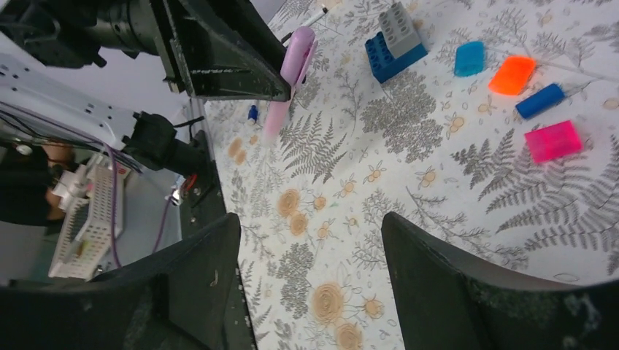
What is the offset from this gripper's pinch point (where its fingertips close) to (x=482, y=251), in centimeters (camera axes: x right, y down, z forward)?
(13.4, 4.0, 9.8)

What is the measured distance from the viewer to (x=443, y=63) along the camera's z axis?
1.128 ft

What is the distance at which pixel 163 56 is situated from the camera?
0.25 m

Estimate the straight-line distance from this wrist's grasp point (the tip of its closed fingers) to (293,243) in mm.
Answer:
247

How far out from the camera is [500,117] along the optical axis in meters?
0.28

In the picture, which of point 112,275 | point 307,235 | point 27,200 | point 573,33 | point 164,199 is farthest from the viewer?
point 27,200

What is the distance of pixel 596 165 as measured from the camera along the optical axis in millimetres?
220

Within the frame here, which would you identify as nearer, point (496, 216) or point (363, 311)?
point (496, 216)

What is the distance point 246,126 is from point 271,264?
288mm

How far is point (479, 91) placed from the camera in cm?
30.2

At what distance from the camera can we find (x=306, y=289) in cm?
34.7

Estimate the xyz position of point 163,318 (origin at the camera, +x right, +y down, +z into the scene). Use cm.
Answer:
(-3.5, 3.3, 7.3)

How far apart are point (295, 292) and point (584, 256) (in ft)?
0.85

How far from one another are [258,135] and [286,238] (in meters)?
0.22

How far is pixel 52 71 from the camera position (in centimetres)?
71.5

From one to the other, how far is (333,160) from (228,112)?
1.175 feet

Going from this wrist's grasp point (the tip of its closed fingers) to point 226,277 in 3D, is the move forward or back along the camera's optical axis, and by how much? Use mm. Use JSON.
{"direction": "back", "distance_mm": 25}

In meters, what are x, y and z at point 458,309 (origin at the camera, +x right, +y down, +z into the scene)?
(0.033, 0.030, 0.071)

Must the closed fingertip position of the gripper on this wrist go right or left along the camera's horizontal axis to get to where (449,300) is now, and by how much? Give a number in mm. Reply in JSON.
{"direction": "right", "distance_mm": 34}

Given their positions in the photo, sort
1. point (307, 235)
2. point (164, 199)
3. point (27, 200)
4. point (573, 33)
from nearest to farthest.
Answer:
point (573, 33), point (307, 235), point (164, 199), point (27, 200)

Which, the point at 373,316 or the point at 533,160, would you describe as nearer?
the point at 533,160

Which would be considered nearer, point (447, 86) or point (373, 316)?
point (373, 316)

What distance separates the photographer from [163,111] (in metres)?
0.87

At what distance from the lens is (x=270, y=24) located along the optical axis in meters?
0.70

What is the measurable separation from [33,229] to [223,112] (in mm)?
2243

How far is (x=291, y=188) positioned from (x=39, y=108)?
0.39 metres

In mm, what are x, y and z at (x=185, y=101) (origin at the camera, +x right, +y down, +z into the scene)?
(-355, -214, 875)
